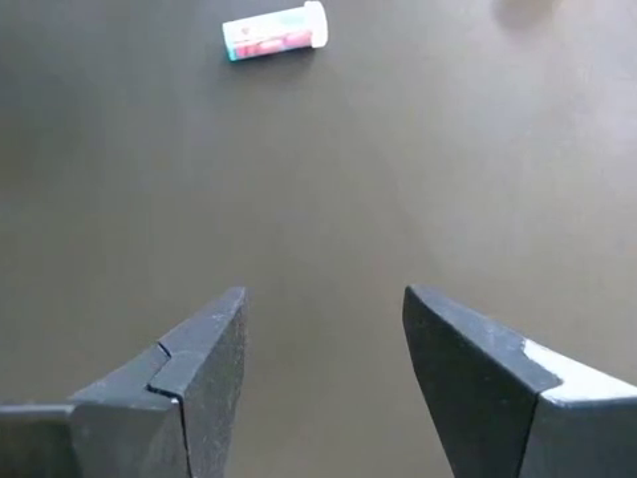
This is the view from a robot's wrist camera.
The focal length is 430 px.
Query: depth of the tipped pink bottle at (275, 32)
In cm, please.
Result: I'd estimate 26.3 cm.
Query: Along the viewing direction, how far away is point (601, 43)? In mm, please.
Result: Approximately 328 mm.
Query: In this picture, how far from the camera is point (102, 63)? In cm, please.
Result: That's 26.0 cm.
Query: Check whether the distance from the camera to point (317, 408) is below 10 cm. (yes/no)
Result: No.
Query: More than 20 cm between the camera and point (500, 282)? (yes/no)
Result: Yes.
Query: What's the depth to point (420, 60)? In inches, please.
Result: Maybe 11.8 in.
